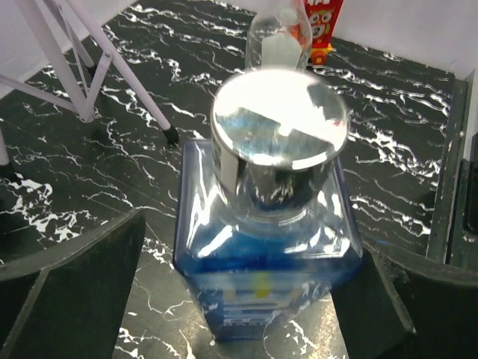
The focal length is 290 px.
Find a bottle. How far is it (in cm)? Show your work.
Location: (279, 35)
Endpoints: (248, 34), (311, 34)
Size in pixels = 311 − 248 = 63 px
Physical size ≈ 8.2 cm
Depth = focal length × physical size / size in pixels = 290 × 8.2 / 63 = 37.7 cm
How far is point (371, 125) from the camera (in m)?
0.491
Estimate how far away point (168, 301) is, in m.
0.334
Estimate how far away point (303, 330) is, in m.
0.323
